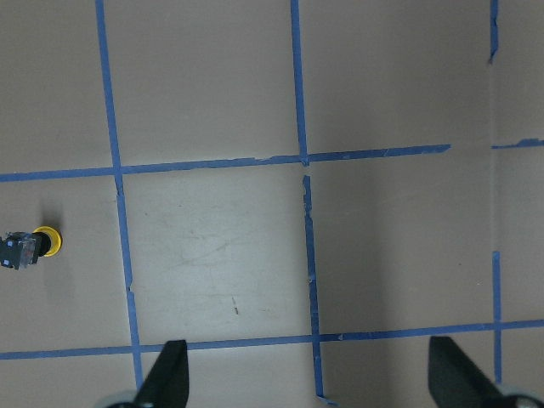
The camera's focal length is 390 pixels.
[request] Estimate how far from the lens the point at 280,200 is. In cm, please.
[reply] About 50.8 cm.
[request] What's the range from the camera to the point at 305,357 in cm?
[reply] About 52.8 cm.
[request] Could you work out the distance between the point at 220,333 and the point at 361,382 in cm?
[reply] About 20.1 cm.
